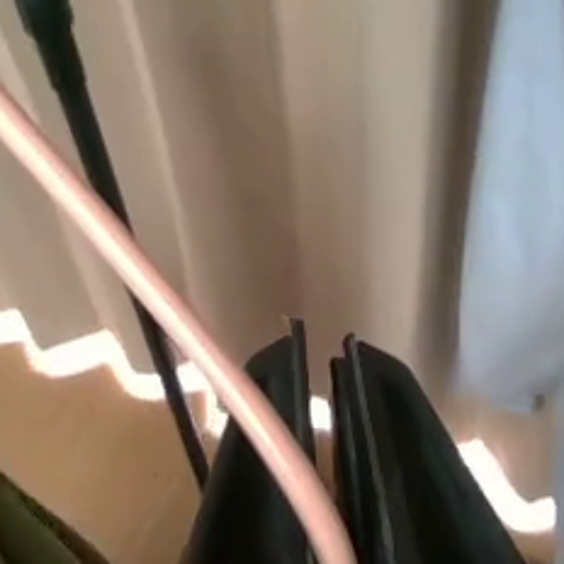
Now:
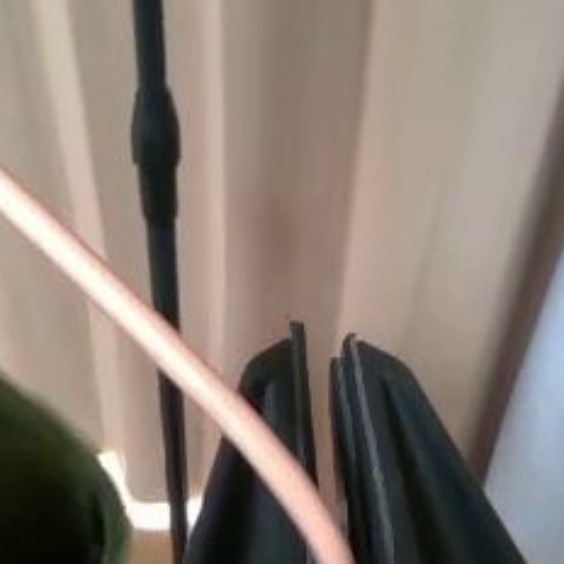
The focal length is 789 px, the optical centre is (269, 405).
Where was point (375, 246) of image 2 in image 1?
[310, 73]
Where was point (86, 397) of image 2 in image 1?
[70, 284]
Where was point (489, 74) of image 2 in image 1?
out of view
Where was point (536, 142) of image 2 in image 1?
out of view
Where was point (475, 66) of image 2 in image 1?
out of view
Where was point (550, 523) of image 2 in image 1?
[518, 325]
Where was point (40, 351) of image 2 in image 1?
[13, 246]
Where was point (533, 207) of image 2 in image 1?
out of view
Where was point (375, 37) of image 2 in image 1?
out of view
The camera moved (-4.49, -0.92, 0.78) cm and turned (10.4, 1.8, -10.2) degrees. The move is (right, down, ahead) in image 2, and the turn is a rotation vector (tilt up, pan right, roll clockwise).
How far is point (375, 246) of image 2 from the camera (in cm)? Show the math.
Same point in image 1: (310, 73)
Lens distortion: small
With the camera's turn undone = (310, 73) rotated by (-10.4, -1.8, 10.2) degrees = (326, 240)
Shift in x = 326 − 375 = -49 px
Pixels from centre = 326 − 269 = 57 px
Depth = (focal length × move right − pixels from centre × move ahead) / shift = (789 × (-4.49) − 57 × 0.78) / (-49) = (-3542.61 − 44.46) / (-49) = -3587.07 / (-49) = 73.2 cm
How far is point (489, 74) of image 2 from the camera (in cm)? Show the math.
Same point in image 1: out of view, so can't triangulate
Depth by eye ≈ 49.9 cm
